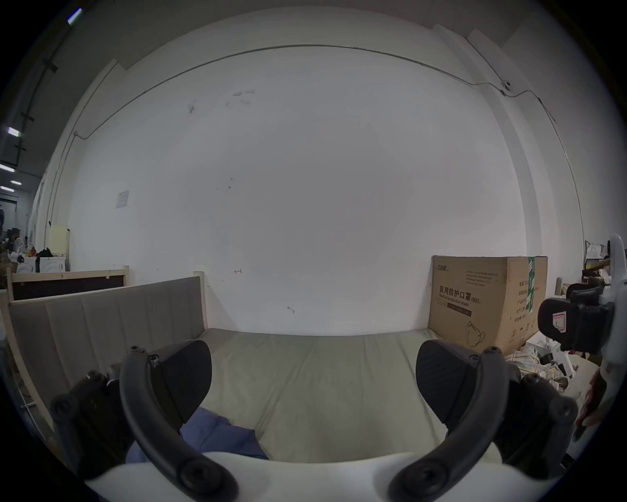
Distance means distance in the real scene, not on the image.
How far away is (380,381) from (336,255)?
0.71 meters

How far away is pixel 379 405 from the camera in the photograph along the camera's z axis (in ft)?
1.46

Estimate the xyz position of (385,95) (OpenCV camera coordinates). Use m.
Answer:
(0.580, -1.269, 1.085)

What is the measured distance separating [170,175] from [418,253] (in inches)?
75.84

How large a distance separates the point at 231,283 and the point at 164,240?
0.67 metres

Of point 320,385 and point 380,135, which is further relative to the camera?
point 380,135

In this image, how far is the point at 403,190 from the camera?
42.37 inches

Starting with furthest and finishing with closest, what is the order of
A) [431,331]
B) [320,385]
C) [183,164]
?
[183,164] > [431,331] > [320,385]

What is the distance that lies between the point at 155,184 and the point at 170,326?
1.21 meters

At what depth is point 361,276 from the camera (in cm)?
107.7

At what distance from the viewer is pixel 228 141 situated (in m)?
1.11

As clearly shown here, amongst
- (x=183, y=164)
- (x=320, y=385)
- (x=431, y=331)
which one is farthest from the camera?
(x=183, y=164)

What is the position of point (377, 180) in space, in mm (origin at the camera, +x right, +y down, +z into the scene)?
(401, -451, 1081)

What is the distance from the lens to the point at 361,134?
1.09 meters

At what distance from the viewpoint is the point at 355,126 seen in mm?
1089

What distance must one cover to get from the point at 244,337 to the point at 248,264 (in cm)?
44.5

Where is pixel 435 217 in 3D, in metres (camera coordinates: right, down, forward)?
(0.821, -0.231, 1.069)

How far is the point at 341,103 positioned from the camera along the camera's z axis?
3.589 ft

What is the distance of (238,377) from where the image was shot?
59.0 cm

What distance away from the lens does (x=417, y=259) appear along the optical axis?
1.07m

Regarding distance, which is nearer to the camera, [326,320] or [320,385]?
[320,385]

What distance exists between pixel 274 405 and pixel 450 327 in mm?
987

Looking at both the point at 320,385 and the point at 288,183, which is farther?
the point at 288,183
